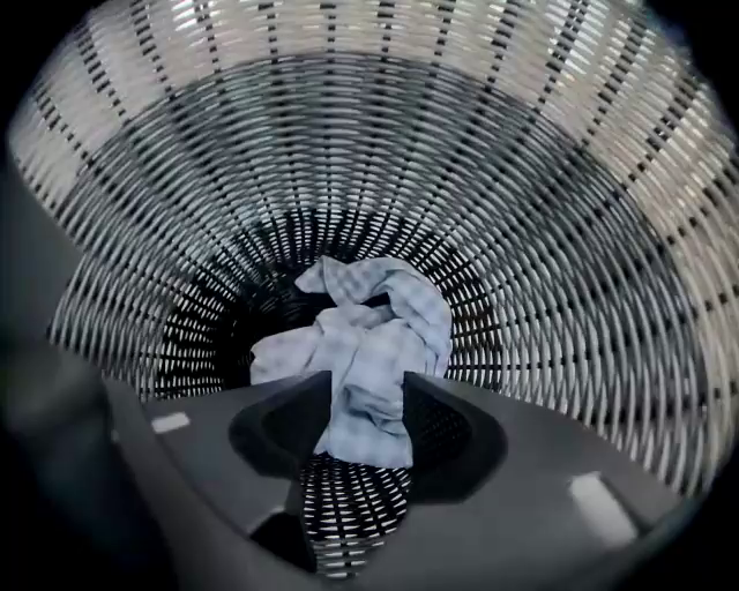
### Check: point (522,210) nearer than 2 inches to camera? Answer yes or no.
no

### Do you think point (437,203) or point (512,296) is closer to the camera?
Between point (512,296) and point (437,203), the nearer to the camera turns out to be point (512,296).

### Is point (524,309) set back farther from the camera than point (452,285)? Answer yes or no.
no

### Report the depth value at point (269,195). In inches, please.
The camera is separated from point (269,195) by 6 inches.

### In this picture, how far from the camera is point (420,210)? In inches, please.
Point (420,210) appears at a camera distance of 7 inches.

